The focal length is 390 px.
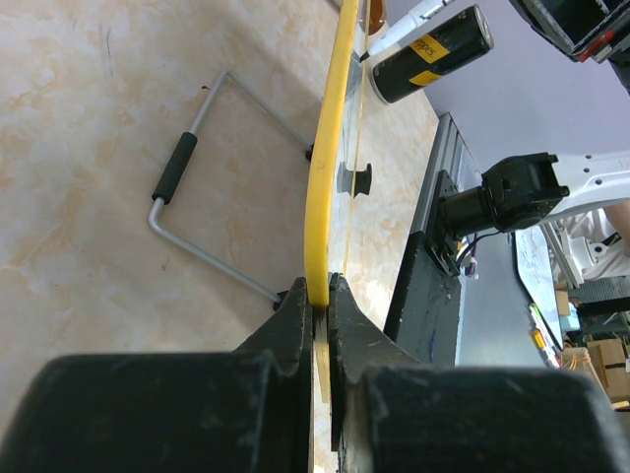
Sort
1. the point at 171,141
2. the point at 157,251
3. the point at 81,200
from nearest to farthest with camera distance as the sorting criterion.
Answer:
the point at 81,200 → the point at 157,251 → the point at 171,141

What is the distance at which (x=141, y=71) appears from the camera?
0.24 metres

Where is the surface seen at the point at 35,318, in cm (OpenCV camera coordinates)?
(-12.1, 3.5, 16.2)

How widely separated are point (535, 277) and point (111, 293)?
0.99m

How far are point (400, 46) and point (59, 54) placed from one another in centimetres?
58.9

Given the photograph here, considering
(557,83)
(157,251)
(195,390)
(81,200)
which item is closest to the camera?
(195,390)

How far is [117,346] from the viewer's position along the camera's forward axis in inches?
7.25

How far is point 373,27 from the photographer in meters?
0.52

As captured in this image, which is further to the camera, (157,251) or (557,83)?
(557,83)

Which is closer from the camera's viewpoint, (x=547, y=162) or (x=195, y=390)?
(x=195, y=390)

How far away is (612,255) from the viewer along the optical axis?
1326 mm

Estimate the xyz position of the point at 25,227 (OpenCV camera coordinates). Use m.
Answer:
(-0.130, -0.004, 0.168)

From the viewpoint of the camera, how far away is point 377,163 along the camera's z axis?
18.28 inches

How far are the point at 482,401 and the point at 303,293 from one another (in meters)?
0.08

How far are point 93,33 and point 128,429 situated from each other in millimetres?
256

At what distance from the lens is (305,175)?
341 millimetres

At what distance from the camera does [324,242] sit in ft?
0.31

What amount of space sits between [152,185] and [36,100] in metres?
0.07

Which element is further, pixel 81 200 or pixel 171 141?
pixel 171 141

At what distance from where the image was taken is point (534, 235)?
109.0 cm

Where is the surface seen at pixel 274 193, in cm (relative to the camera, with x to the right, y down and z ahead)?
(-3.6, -3.4, 30.2)

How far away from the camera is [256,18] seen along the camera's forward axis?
1.150 ft

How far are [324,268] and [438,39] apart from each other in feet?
1.48
